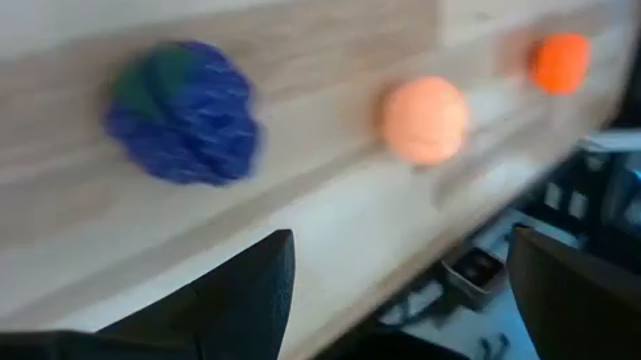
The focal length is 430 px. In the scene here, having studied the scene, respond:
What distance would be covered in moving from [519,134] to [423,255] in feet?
0.513

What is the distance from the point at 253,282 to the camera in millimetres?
79

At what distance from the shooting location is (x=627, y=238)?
0.688 meters

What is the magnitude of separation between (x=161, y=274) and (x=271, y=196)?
0.210ft

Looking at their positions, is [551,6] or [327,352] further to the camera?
[551,6]

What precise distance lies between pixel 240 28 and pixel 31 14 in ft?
0.242

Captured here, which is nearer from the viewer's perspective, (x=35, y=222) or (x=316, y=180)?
(x=35, y=222)

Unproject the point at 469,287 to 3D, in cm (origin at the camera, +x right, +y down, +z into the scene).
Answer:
(12.2, 8.8, 34.5)

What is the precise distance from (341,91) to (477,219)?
0.776ft

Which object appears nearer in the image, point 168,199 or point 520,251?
point 520,251

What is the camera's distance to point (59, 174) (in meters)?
0.165

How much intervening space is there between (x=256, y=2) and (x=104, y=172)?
0.094m

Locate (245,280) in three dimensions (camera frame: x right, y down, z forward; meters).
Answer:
(-0.013, 0.018, 0.078)

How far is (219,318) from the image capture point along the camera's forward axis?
0.067 meters

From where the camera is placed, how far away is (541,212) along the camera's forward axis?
76.6cm

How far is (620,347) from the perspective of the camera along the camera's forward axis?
0.062 m

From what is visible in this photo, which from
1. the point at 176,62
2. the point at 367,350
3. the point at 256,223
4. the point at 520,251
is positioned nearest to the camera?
the point at 520,251

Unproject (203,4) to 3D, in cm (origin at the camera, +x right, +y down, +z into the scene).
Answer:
(-4.6, -7.0, 17.5)

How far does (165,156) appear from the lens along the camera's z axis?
14.4 cm

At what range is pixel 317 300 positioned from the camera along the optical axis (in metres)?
0.291

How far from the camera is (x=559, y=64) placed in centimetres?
34.7

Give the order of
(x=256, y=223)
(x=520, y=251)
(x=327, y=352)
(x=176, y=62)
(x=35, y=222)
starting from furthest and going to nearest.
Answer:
(x=327, y=352) → (x=256, y=223) → (x=35, y=222) → (x=176, y=62) → (x=520, y=251)

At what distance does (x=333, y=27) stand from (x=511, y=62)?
0.654ft
